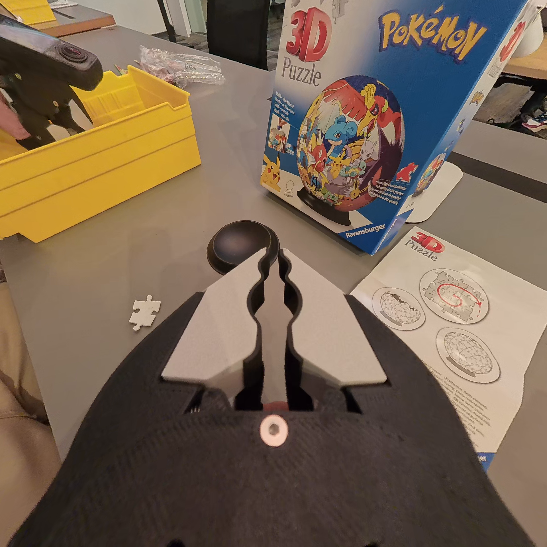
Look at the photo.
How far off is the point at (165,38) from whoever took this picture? 3.799 m
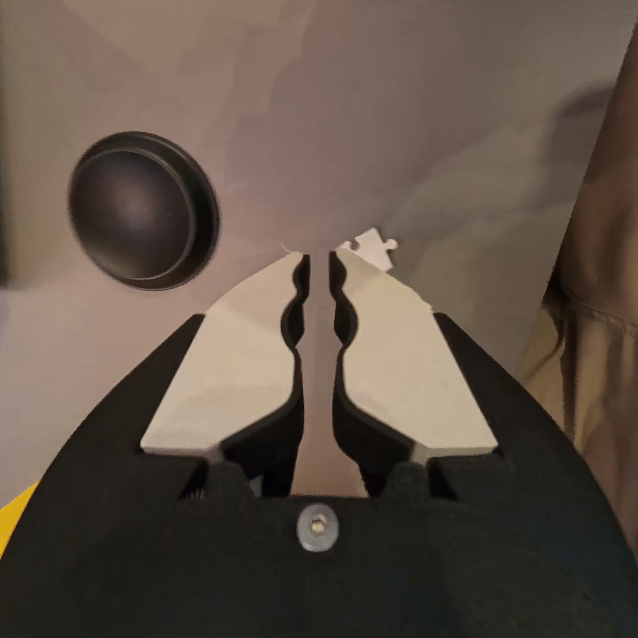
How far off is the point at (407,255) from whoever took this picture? 0.198 m
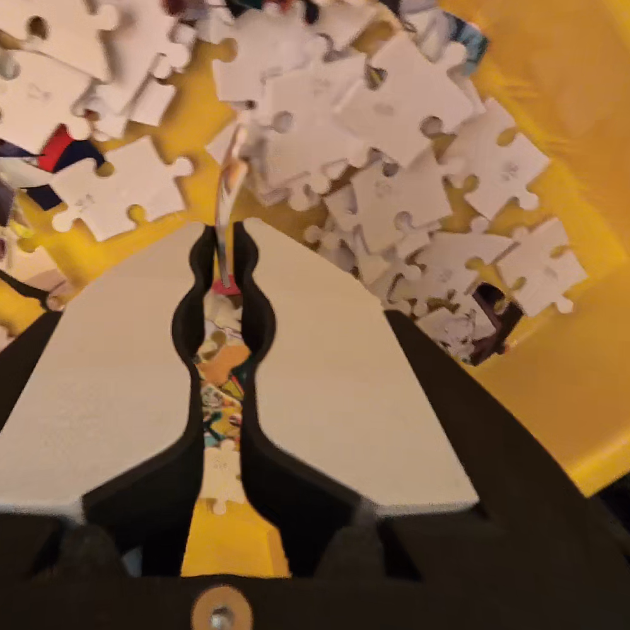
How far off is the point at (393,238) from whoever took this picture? 0.160 m
